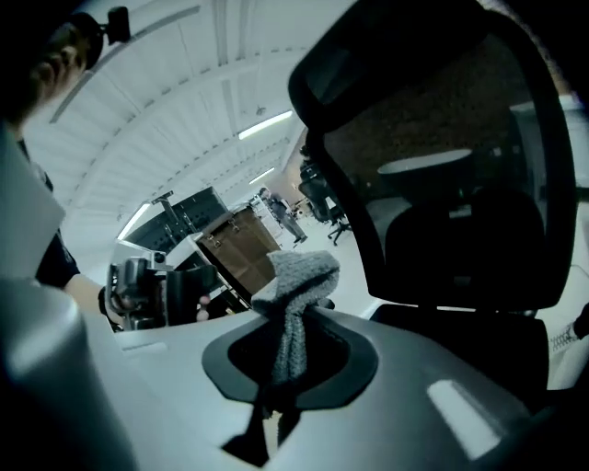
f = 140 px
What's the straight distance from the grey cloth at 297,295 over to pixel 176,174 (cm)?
358.8
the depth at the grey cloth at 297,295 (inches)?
3.7
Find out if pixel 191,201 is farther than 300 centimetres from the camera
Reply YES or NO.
NO
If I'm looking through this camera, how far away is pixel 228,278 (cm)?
66.6
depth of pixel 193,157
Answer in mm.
2255
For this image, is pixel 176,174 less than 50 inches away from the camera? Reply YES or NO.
NO
